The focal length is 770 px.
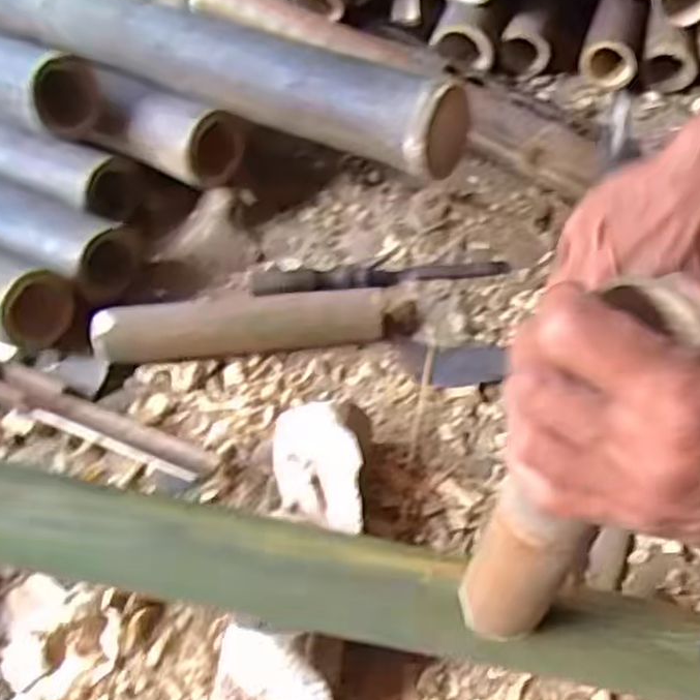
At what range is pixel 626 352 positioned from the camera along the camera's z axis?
0.785ft

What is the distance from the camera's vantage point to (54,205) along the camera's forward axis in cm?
73.3

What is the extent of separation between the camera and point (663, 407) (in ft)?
0.763

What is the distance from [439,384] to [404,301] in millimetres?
102

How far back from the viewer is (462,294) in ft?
2.275

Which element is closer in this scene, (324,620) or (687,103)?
(324,620)

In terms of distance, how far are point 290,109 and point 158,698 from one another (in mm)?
455

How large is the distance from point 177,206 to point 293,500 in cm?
35.2

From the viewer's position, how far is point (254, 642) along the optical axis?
18.91 inches

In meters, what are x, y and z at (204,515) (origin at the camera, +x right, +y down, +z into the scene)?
(-0.083, 0.097, 0.463)

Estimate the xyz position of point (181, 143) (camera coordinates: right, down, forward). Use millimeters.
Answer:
(-150, -187, 722)

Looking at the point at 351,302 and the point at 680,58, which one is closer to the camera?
the point at 351,302

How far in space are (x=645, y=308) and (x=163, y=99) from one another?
0.582 metres

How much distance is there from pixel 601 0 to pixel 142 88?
53.5cm

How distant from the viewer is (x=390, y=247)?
737mm

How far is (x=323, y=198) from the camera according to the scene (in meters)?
0.787

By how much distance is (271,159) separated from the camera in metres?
0.827

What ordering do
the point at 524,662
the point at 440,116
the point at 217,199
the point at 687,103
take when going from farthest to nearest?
the point at 687,103 > the point at 217,199 > the point at 440,116 > the point at 524,662

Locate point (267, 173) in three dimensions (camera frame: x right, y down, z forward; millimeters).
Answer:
(-85, -186, 830)

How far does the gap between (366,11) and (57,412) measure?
2.335 ft

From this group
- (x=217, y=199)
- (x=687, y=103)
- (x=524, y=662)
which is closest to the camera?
(x=524, y=662)

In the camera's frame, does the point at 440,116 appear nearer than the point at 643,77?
Yes

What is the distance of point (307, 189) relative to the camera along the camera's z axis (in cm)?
85.0
